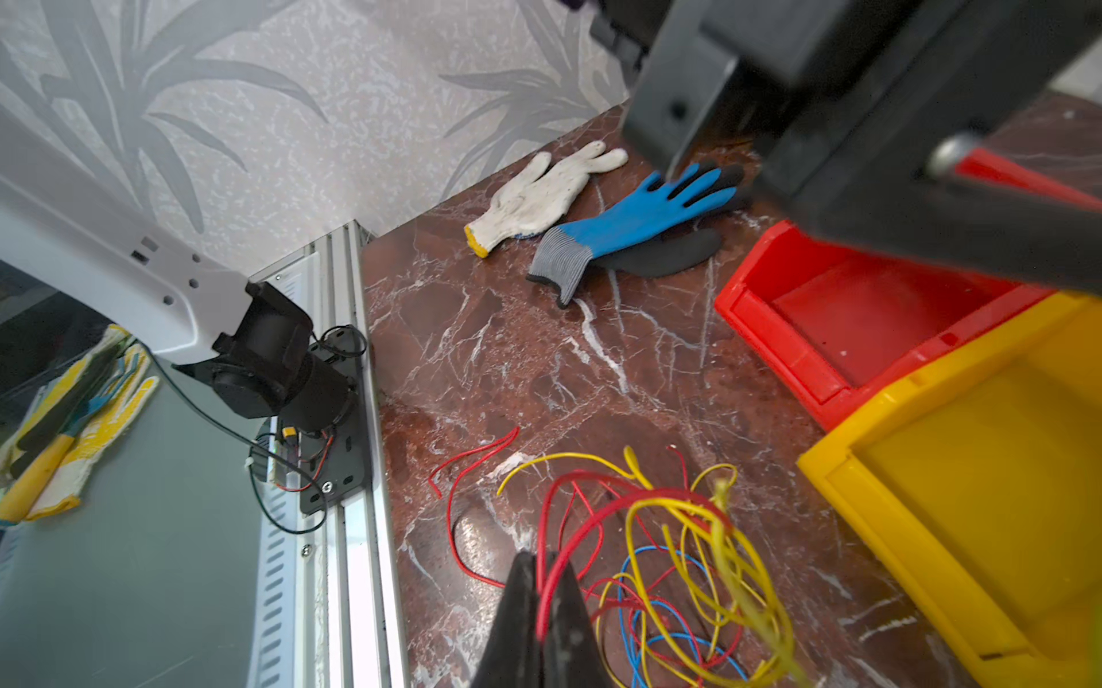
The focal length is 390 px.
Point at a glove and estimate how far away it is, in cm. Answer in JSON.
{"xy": [534, 199], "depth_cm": 48.1}
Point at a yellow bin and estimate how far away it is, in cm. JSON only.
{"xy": [958, 471], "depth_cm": 24.0}
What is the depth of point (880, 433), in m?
0.244
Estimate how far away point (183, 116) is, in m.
0.462
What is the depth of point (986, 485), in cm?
23.3
